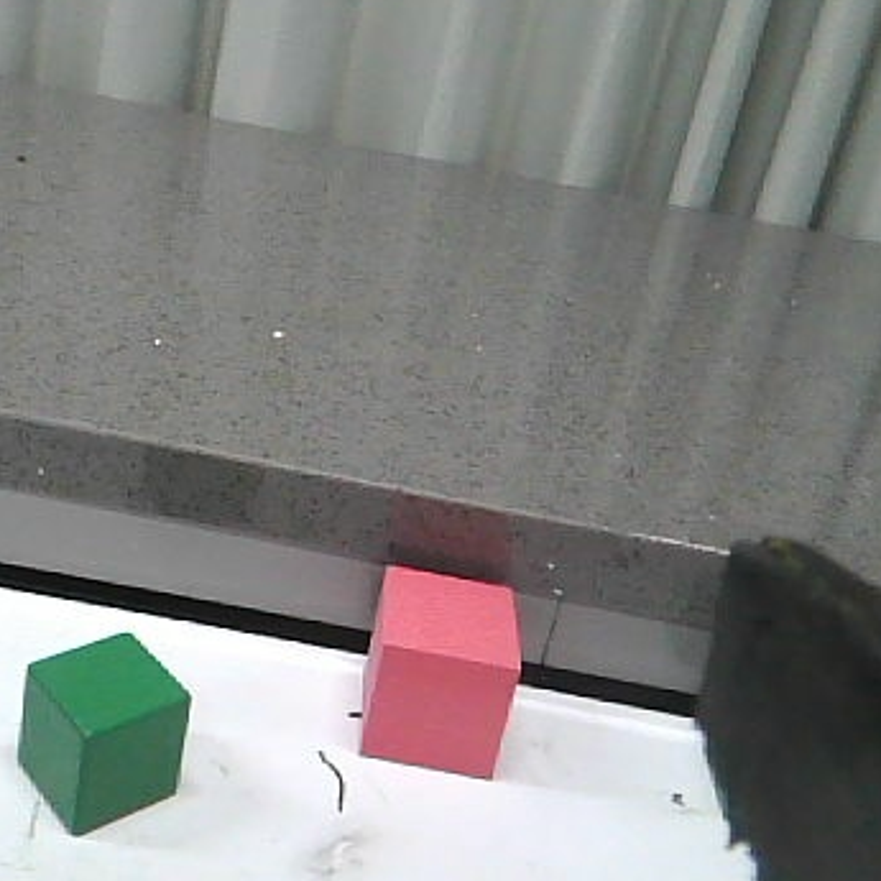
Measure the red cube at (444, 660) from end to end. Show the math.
Real size ≈ 8.0 cm
Edge pixels: (425, 764), (460, 581)
Size in the image = √((460 − 425)² + (764 − 581)²) = 186 px
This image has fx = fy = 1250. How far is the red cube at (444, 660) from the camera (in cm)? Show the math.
Depth = focal length × real size / size in the image = 1250 × 8.0 / 186 = 53.8 cm
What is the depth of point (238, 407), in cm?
63.1
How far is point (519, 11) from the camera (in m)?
1.147
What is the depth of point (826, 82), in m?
1.126
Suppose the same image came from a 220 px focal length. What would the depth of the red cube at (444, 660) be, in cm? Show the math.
Depth = focal length × real size / size in the image = 220 × 8.0 / 186 = 9.5 cm
